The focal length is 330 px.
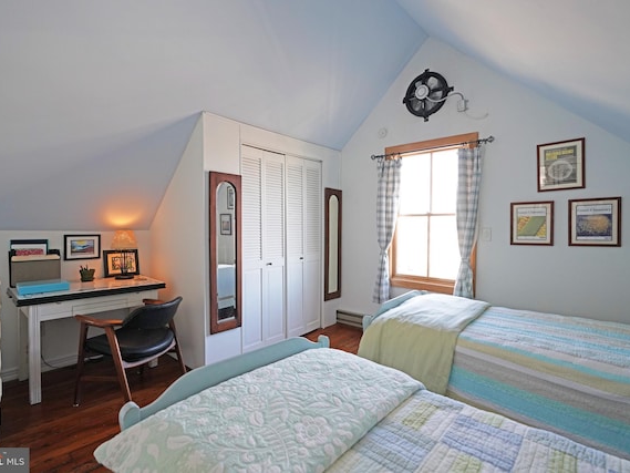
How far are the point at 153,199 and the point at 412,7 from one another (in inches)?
118

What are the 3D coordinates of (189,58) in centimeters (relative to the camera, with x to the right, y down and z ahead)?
(-88, -125, 226)

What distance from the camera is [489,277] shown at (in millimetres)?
3256

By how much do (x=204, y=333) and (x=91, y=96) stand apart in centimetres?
196

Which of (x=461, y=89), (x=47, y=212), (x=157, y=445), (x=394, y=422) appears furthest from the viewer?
(x=461, y=89)

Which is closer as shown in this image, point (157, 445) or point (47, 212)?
point (157, 445)

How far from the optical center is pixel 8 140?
2.07 meters

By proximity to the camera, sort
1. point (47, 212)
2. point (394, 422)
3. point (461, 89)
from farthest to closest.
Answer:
point (461, 89) → point (47, 212) → point (394, 422)

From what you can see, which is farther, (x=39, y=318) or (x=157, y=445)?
(x=39, y=318)

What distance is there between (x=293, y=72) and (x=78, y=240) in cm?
258

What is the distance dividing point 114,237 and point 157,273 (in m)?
0.54

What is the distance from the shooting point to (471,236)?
3.25 m

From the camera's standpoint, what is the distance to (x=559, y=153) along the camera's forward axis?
9.46 feet

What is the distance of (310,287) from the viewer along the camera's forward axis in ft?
12.8

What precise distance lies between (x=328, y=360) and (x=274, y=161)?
2384mm

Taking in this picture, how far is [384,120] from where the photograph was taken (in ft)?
12.7

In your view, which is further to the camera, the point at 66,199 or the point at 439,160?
the point at 439,160

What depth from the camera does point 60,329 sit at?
116 inches

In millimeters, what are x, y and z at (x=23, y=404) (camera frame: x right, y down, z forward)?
(-2157, 1246, 2352)

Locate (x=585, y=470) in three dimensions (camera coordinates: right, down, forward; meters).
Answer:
(0.75, 0.65, 0.92)

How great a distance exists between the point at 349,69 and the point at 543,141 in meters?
1.89

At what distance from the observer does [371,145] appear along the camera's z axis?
3.97m

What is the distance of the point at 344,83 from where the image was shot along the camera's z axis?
3.35 m
